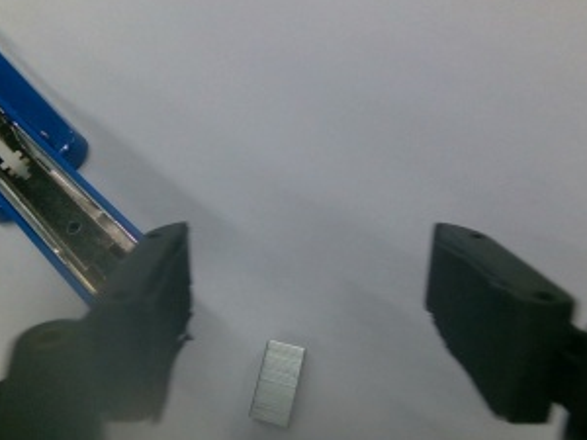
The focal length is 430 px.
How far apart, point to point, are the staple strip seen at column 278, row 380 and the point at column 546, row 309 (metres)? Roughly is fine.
0.09
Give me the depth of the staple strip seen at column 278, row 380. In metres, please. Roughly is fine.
0.14
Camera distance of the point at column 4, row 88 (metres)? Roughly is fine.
0.19
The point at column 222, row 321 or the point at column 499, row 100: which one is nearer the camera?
point at column 222, row 321
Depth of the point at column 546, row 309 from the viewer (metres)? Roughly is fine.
0.07
